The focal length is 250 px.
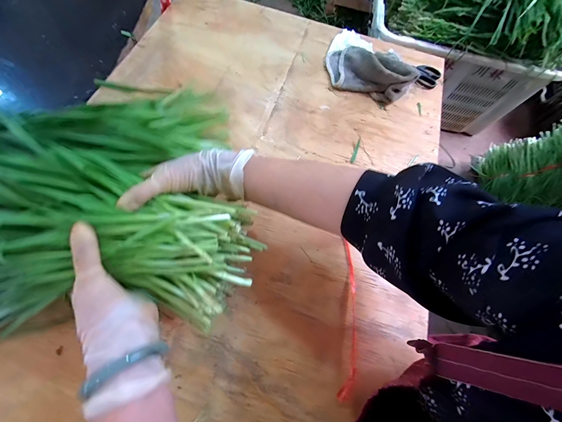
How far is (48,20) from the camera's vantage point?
0.54 metres

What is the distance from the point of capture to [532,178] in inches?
32.15

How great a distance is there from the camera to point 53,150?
0.913 feet

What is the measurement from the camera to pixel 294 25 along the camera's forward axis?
0.55m

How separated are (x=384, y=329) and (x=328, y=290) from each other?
8.7 centimetres

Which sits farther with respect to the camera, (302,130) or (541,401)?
(302,130)

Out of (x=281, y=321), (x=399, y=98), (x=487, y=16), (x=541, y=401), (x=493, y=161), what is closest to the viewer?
(x=541, y=401)

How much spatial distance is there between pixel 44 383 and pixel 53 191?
0.704ft

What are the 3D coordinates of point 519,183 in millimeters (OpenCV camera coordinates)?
(835, -96, 878)

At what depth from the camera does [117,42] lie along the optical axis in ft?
1.74

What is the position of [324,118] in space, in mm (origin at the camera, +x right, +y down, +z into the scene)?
(79, -169, 457)

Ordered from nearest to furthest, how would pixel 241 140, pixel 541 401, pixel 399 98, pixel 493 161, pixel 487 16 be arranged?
pixel 541 401 < pixel 241 140 < pixel 399 98 < pixel 487 16 < pixel 493 161

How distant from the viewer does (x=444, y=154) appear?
3.800ft

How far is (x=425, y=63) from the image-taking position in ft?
1.81

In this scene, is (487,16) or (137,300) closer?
(137,300)

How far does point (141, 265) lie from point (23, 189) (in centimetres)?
14.3

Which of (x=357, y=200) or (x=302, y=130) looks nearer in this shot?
(x=357, y=200)

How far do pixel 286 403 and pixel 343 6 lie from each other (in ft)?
5.74

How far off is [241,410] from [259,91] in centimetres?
48.8

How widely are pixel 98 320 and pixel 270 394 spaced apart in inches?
7.96

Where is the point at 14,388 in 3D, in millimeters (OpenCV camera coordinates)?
(-289, 193, 273)

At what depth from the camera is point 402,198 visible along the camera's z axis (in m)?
0.20

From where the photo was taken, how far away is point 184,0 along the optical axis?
55.2 centimetres
